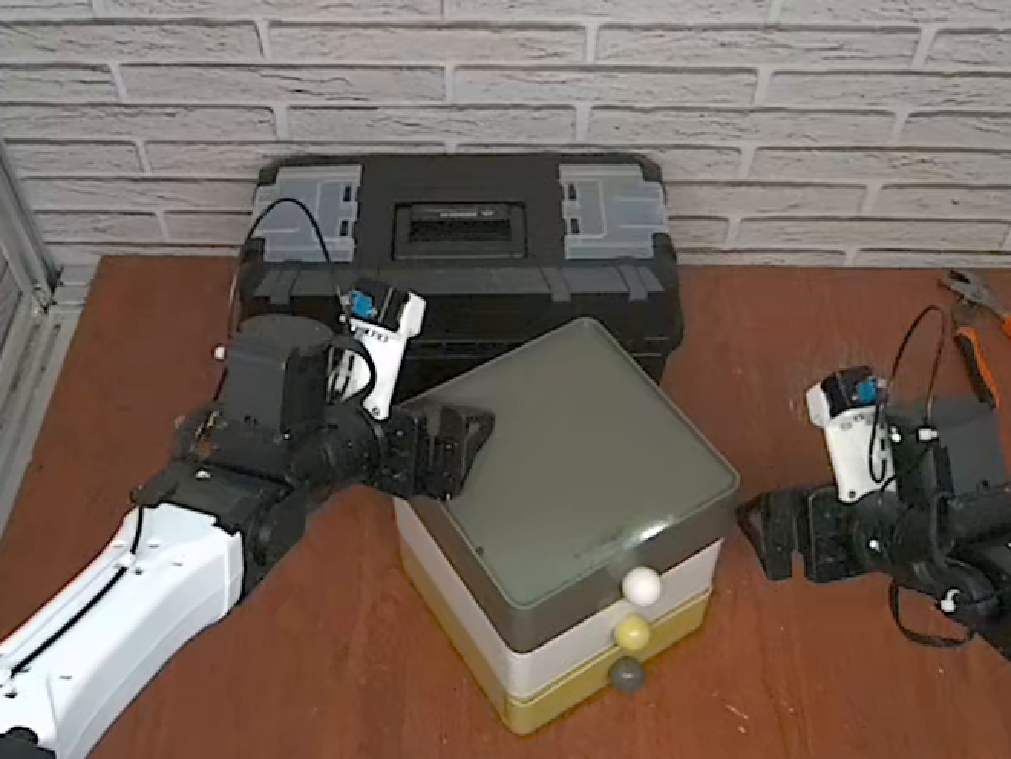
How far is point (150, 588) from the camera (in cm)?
55.2
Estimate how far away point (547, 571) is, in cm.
76.1
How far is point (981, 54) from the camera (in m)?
1.06
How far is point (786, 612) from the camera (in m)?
0.98
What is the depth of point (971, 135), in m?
1.13
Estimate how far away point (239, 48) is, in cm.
105.6
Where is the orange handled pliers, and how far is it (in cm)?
(967, 321), 119.7 cm
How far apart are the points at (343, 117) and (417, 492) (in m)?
0.49
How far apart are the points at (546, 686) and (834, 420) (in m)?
0.30
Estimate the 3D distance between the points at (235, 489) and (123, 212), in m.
0.68
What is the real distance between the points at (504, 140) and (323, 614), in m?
0.50
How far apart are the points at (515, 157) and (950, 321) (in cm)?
50.5
